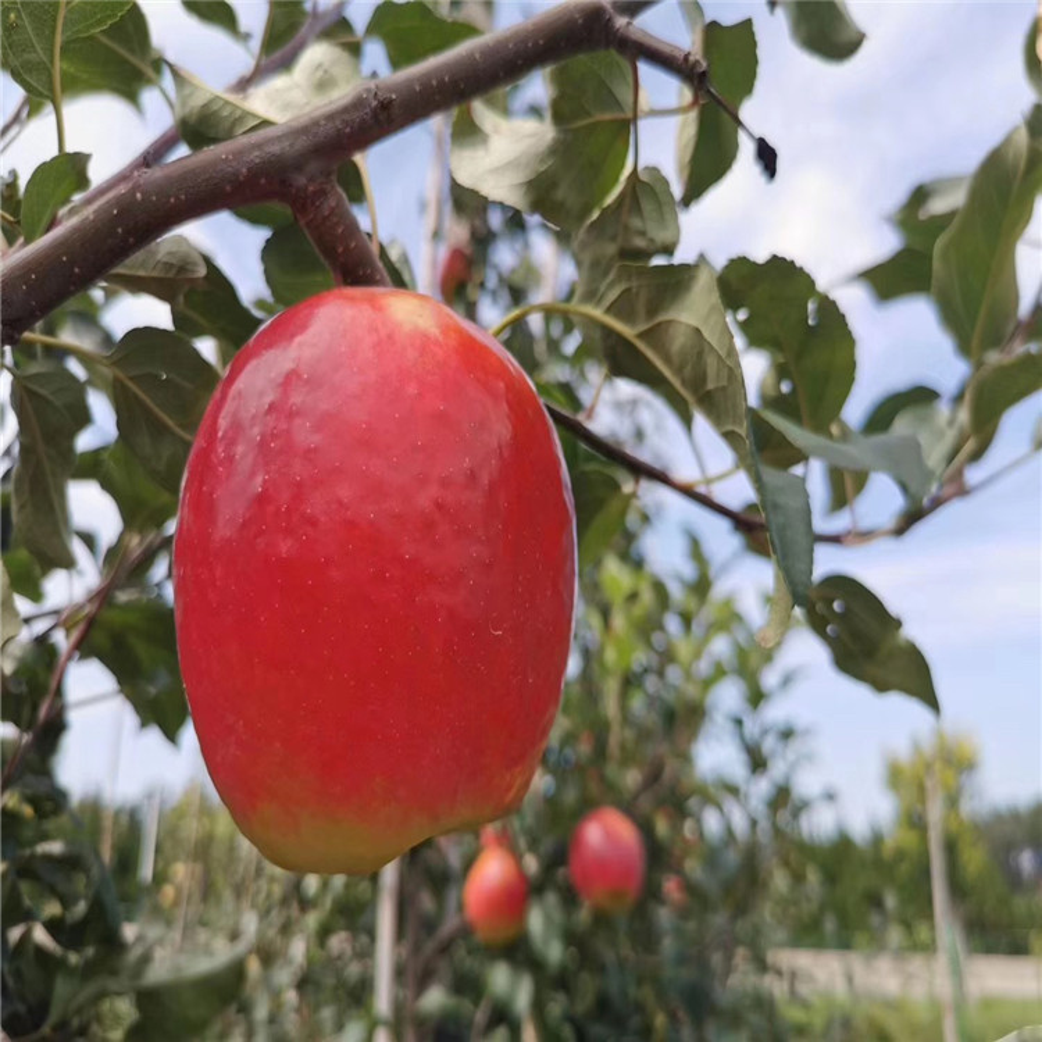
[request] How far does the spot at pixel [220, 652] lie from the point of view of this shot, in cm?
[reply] 22
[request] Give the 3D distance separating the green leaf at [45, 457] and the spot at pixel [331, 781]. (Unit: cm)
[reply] 10
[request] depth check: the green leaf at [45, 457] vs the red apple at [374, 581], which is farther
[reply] green leaf
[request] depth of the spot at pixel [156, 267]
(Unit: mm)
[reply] 264
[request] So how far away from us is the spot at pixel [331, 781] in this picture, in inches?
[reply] 8
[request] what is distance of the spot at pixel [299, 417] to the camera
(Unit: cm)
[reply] 22
